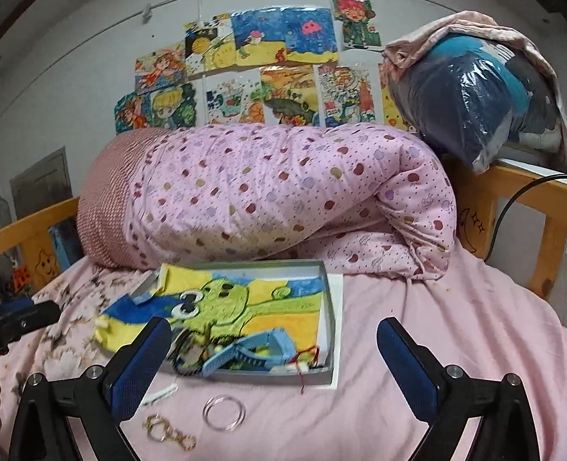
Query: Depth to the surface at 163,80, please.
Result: Roughly 38.5 inches from the viewpoint.
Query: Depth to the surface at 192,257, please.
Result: Roughly 19.7 inches from the viewpoint.
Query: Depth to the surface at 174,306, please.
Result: Roughly 15.8 inches from the viewpoint.
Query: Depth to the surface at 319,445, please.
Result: Roughly 6.4 inches from the viewpoint.
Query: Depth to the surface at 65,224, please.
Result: Roughly 48.8 inches from the viewpoint.
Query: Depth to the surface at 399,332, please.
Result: Roughly 3.5 inches from the viewpoint.
